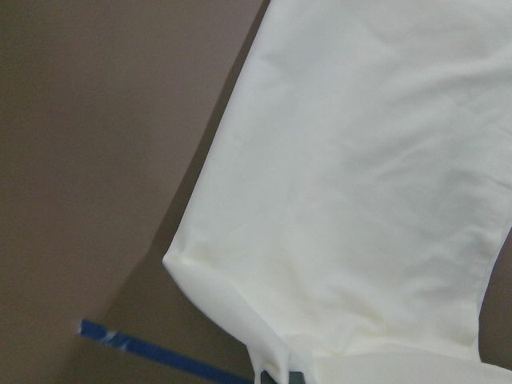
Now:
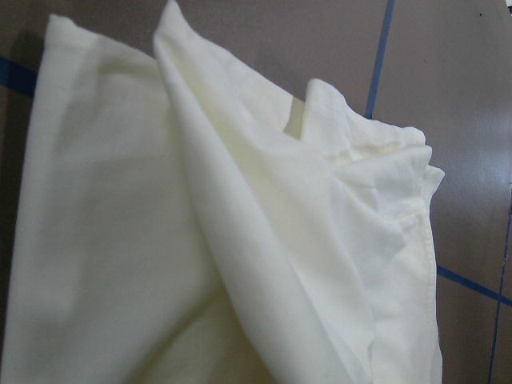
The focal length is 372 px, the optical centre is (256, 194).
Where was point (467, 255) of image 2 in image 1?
out of view
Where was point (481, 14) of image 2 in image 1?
out of view
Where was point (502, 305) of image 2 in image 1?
out of view
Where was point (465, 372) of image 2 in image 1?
out of view
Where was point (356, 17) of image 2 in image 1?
out of view
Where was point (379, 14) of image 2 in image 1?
out of view
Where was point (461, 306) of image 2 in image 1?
out of view
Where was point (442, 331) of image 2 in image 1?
out of view
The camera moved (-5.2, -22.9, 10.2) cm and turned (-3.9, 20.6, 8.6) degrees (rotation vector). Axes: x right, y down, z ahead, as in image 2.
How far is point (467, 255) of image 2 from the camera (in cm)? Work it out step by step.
Match in image 1: out of view, so can't triangulate
Estimated depth ≈ 43.4 cm
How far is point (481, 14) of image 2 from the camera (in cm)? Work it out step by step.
Match in image 1: out of view, so can't triangulate
Estimated depth ≈ 45.7 cm
